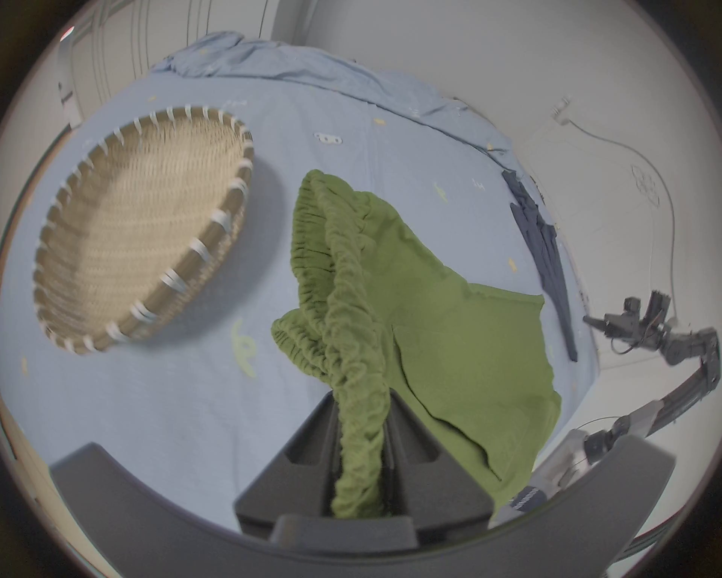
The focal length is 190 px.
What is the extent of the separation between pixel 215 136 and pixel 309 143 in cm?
15.3

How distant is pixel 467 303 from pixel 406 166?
0.28 meters

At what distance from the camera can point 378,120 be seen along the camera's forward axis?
0.38 m

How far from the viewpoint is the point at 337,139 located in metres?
0.30

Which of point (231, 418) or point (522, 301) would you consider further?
point (522, 301)

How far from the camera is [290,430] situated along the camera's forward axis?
149 mm

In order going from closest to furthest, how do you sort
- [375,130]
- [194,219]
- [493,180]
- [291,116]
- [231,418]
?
[231,418]
[194,219]
[291,116]
[375,130]
[493,180]

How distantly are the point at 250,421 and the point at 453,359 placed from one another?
0.747 feet

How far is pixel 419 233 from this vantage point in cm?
28.5

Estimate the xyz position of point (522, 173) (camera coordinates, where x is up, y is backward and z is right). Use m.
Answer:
(0.533, -0.651, 0.747)

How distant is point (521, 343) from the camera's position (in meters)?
0.28

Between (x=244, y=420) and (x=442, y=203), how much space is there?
43.1 centimetres

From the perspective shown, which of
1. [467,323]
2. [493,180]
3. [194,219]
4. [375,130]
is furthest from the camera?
[493,180]

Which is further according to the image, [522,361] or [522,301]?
[522,301]

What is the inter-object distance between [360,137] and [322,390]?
425 mm

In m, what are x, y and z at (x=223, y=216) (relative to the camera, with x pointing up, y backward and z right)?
(0.051, -0.113, -0.096)

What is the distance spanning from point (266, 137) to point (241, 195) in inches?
8.74

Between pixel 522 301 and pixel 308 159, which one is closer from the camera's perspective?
pixel 308 159

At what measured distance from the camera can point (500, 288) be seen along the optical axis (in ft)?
1.06

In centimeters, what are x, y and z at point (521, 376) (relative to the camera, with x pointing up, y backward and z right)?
(-14.8, -25.4, 27.1)

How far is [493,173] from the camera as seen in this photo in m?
0.54

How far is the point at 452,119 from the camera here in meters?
0.49

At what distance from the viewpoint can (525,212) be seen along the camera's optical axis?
50.0 centimetres
